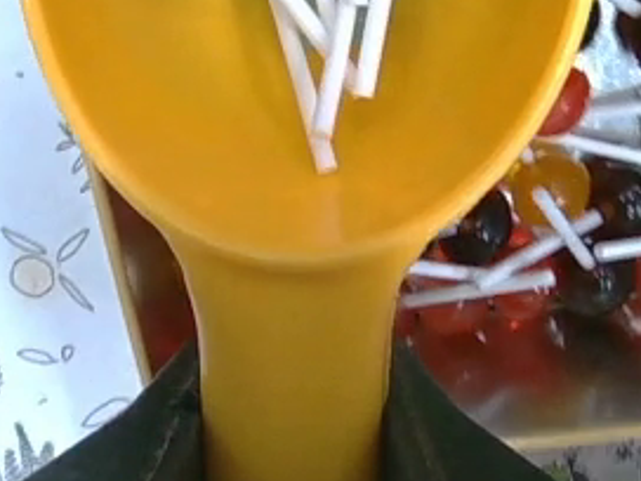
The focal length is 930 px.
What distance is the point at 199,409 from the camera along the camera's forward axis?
112 mm

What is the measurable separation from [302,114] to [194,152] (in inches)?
0.53

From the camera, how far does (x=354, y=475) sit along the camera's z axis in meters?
0.108

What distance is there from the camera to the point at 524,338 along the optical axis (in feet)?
0.583

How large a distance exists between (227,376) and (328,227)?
0.068 feet

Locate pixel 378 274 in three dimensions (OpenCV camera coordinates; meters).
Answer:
(0.006, 0.004, 0.097)

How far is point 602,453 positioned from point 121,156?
0.140 m

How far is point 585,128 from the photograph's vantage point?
0.175 meters

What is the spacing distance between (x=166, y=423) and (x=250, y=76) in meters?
0.041

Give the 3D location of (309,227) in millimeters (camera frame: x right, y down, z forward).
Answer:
(-1, -1, 97)

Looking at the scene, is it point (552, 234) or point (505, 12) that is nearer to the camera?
point (505, 12)

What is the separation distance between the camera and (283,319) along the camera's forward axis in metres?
0.099

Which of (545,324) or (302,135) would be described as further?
(545,324)

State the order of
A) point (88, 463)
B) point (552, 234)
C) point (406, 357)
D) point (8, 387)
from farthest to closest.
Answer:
point (8, 387) → point (552, 234) → point (406, 357) → point (88, 463)

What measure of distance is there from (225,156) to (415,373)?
0.141ft

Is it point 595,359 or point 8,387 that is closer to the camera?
point 595,359

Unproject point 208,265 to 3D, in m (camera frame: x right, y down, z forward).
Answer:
(-0.012, 0.003, 0.098)

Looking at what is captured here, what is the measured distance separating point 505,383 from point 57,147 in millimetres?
96

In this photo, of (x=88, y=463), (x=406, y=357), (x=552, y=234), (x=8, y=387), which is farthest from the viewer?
(x=8, y=387)

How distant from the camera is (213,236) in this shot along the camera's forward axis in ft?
0.310

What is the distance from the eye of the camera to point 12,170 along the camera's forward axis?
18.1 centimetres

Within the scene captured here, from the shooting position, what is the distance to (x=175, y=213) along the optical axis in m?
0.095

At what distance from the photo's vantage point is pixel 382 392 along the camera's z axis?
0.109 m
